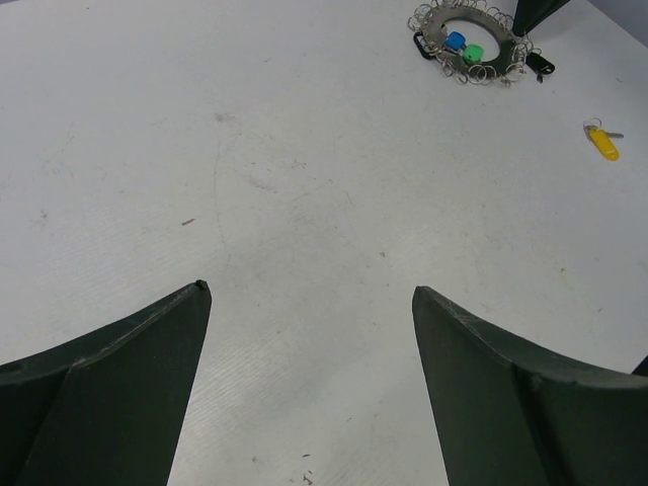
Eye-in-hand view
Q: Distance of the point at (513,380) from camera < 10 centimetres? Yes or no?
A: yes
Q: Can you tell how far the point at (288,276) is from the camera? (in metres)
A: 0.36 metres
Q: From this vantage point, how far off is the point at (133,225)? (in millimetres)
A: 357 millimetres
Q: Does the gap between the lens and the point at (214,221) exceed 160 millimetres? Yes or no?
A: yes
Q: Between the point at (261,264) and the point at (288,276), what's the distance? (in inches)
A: 1 inch
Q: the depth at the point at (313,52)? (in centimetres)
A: 48 centimetres
